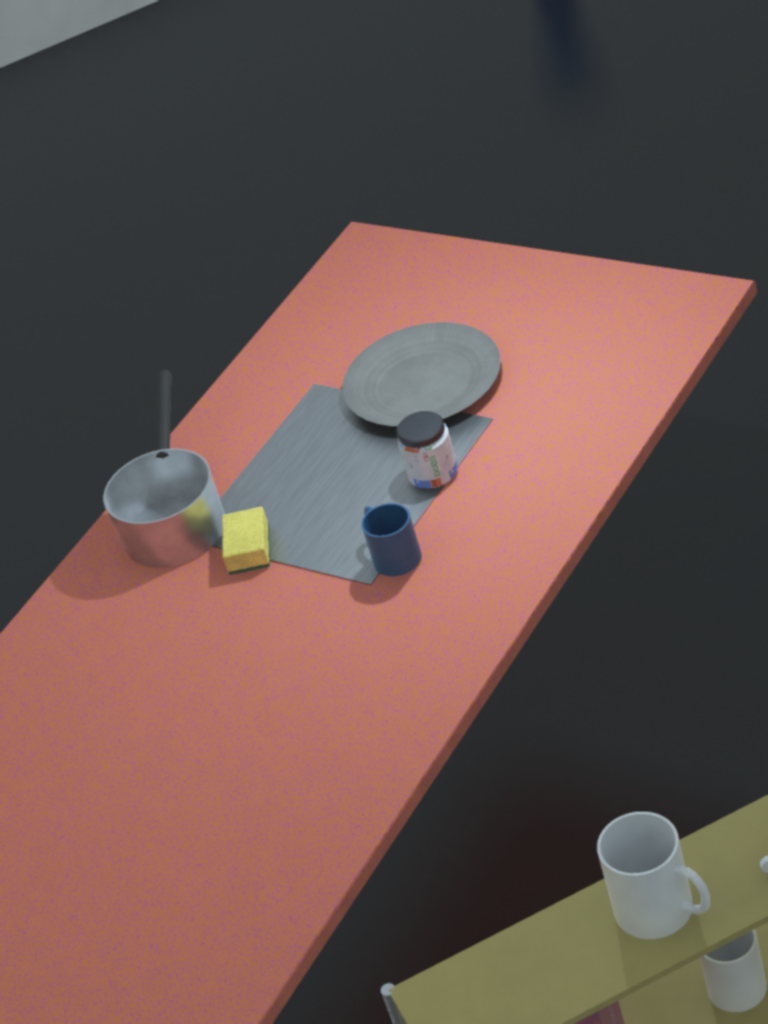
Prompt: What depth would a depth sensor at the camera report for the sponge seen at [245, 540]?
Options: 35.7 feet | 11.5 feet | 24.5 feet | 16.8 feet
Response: 11.5 feet

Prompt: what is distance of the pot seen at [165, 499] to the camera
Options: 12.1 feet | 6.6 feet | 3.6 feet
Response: 12.1 feet

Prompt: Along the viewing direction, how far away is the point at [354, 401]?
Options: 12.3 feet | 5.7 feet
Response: 12.3 feet

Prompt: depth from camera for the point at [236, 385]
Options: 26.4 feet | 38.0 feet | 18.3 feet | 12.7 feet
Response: 12.7 feet

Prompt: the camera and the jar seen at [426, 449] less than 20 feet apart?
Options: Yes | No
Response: Yes

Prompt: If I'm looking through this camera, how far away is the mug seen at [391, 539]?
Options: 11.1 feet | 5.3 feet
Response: 11.1 feet

